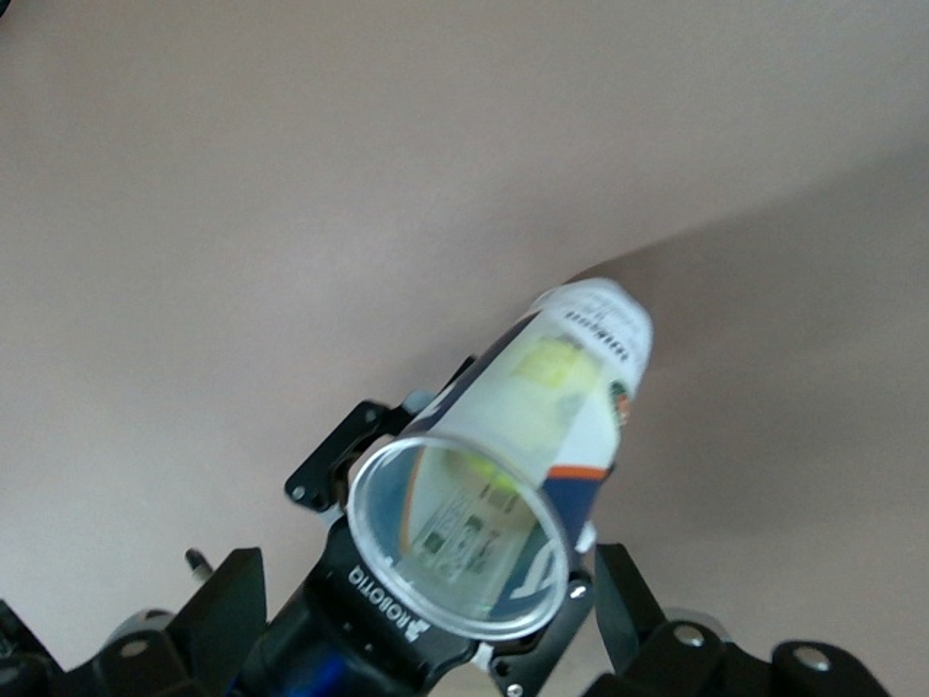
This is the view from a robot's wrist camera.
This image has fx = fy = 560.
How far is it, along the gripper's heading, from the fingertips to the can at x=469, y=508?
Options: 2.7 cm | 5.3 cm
5.3 cm

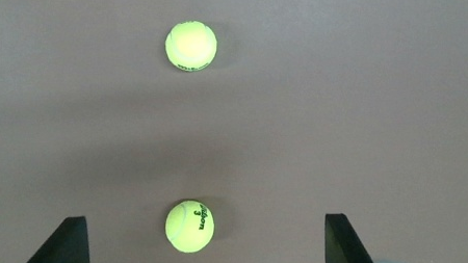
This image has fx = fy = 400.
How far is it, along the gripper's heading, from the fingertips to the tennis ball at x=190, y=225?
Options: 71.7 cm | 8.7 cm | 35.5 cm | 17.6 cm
35.5 cm

